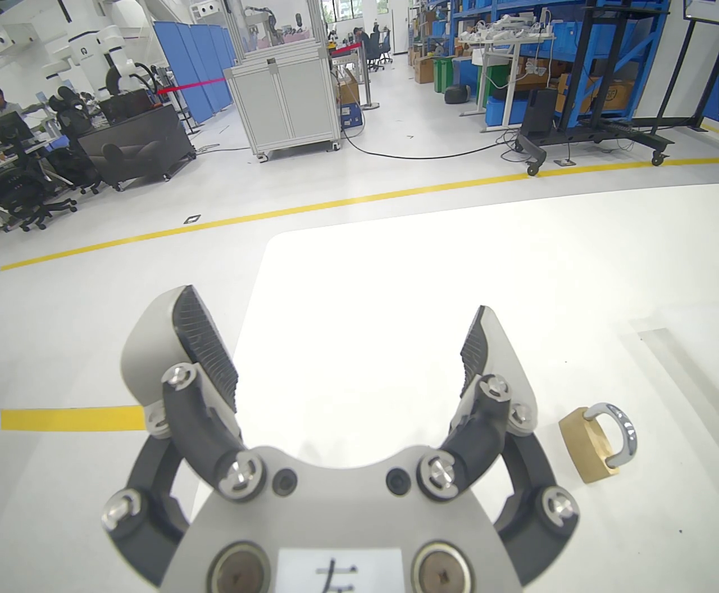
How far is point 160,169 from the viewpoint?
303.2cm

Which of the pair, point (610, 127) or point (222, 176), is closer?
point (610, 127)

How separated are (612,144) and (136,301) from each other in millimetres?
3708

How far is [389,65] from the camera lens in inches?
258.10

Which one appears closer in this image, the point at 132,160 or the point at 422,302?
the point at 422,302

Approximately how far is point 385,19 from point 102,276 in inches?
295.63

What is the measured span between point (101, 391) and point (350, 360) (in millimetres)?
1452

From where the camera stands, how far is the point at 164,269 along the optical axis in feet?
5.75

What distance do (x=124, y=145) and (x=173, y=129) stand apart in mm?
631

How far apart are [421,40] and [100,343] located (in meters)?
7.11

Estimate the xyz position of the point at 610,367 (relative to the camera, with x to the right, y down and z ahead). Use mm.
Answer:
(237, 63, 231)

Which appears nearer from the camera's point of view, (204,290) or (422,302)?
(422,302)

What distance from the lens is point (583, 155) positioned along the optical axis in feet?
6.39

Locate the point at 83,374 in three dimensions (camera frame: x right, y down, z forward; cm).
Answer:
(-129.0, 37.0, 122.1)

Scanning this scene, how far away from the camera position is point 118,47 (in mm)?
2462

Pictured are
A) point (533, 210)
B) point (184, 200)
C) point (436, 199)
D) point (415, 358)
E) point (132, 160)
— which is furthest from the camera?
point (132, 160)

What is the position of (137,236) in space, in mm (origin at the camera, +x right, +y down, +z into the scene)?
(-1772, -515, 2166)

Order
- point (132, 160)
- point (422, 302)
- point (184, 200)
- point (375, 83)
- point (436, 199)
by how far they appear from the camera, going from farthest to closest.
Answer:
point (375, 83) → point (132, 160) → point (184, 200) → point (436, 199) → point (422, 302)

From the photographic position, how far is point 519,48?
2066mm

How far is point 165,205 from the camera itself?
254.4 centimetres

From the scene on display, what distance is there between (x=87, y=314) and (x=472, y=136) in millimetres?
3346

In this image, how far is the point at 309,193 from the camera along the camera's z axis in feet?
7.20

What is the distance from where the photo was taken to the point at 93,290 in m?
1.72
